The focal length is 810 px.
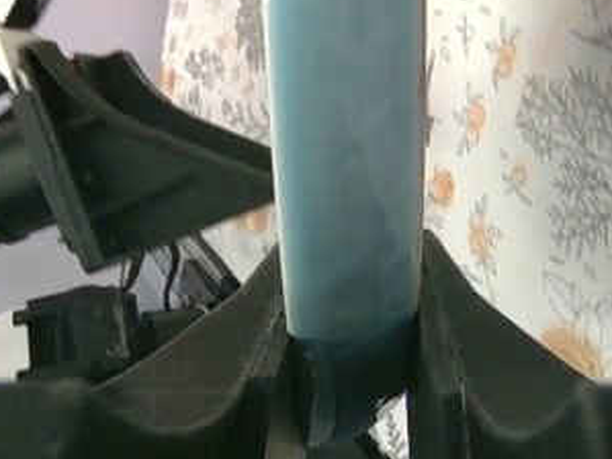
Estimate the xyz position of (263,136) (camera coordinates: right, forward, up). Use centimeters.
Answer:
(-3.2, 60.6, 7.1)

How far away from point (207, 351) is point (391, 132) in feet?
0.103

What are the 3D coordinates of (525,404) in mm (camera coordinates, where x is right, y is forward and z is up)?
(19, 71, -15)

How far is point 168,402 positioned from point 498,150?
31.6 centimetres

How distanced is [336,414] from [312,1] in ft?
0.187

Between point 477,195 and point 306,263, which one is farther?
point 477,195

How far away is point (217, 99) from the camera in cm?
68.8

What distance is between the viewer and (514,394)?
7.5 cm

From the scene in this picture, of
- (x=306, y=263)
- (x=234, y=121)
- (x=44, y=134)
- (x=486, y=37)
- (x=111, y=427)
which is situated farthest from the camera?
(x=234, y=121)

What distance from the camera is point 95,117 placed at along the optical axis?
0.342m

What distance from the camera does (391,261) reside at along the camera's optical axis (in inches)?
3.92

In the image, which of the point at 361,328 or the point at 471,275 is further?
the point at 471,275

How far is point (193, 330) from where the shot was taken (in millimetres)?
98

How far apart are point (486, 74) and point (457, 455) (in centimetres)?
34.7

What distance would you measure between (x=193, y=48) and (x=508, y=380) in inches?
27.77

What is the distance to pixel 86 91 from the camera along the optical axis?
13.53 inches

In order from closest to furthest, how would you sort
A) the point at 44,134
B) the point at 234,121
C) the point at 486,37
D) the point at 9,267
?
1. the point at 44,134
2. the point at 486,37
3. the point at 234,121
4. the point at 9,267

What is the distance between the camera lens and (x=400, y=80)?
88 millimetres

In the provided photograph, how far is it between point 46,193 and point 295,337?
0.884 ft

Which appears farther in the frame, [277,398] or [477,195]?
[477,195]

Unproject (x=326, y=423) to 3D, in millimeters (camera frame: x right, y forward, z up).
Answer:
(3, 113, -26)

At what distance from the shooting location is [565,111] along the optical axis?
0.328 m

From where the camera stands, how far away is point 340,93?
0.288 feet
